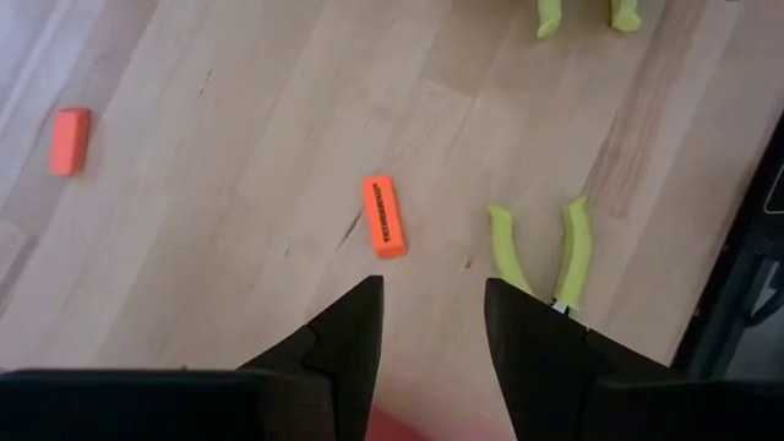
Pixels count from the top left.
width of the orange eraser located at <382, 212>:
22 millimetres
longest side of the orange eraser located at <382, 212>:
59 millimetres
